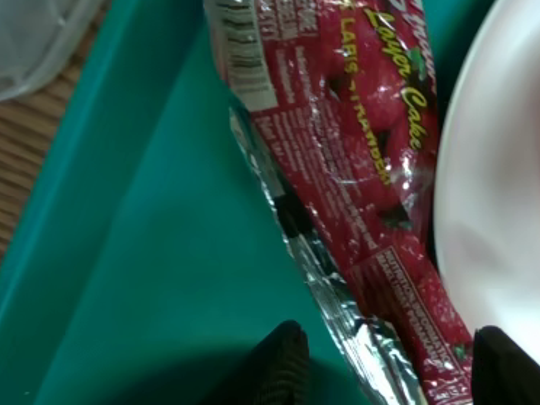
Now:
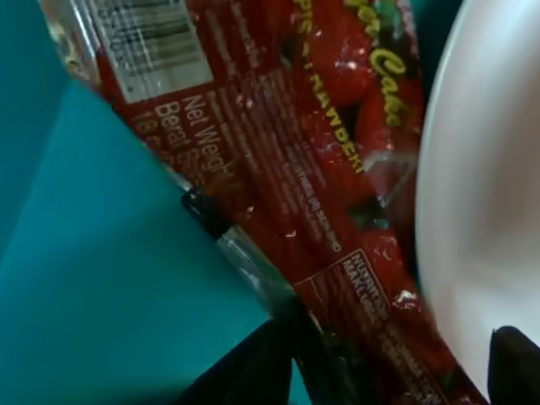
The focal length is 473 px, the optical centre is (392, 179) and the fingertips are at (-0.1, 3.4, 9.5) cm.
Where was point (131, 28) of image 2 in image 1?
[233, 56]
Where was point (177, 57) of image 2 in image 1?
[254, 85]
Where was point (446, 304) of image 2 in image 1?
[456, 274]
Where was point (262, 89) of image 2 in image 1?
[312, 115]
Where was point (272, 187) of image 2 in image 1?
[319, 196]
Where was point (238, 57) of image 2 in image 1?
[297, 89]
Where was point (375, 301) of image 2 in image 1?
[403, 286]
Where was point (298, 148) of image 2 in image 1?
[340, 164]
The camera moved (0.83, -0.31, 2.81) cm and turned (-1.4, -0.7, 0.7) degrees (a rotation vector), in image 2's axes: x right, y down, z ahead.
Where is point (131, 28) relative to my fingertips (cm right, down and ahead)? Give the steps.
Match in image 1: (233, 56)
Lens distortion: small
Corrected for the turn = (233, 56) rotated by (1.4, 0.7, -0.7) degrees = (237, 46)
Parallax in x = 237 - 131 = 106 px
Pixels from centre = 237 - 392 = -155 px
Depth = (focal length × move right - pixels from centre × move ahead) / parallax = (473 × 0.83 - (-155) × 2.81) / 106 = (392.59 - (-435.55)) / 106 = 828.14 / 106 = 7.8 cm
Right of the camera = (x - centre x) × depth / focal length = (131 - 392) × 7.8 / 473 = -4.3 cm
Down from the camera = (y - centre y) × depth / focal length = (28 - 179) × 7.8 / 473 = -2.5 cm
From the fingertips = (right, down, depth) - fingertips = (-4.3, -2.5, 7.8) - (-0.1, 3.4, 9.5) = (-4.2, -5.9, -1.7) cm
Between the fingers? no
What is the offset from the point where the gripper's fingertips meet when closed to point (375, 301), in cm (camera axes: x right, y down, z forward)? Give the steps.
Match in image 1: (403, 286)
Lens distortion: small
Corrected for the turn = (403, 286) rotated by (1.4, 0.7, -0.7) degrees = (410, 274)
Parallax in x = 410 - 375 = 35 px
Pixels from centre = 410 - 392 = 18 px
Depth = (focal length × move right - pixels from centre × move ahead) / parallax = (473 × 0.83 - 18 × 2.81) / 35 = (392.59 - 50.58) / 35 = 342.01 / 35 = 9.8 cm
Right of the camera = (x - centre x) × depth / focal length = (375 - 392) × 9.8 / 473 = -0.4 cm
Down from the camera = (y - centre y) × depth / focal length = (301 - 179) × 9.8 / 473 = 2.5 cm
From the fingertips = (right, down, depth) - fingertips = (-0.4, 2.5, 9.8) - (-0.1, 3.4, 9.5) = (-0.3, -0.9, 0.3) cm
Between the fingers? maybe
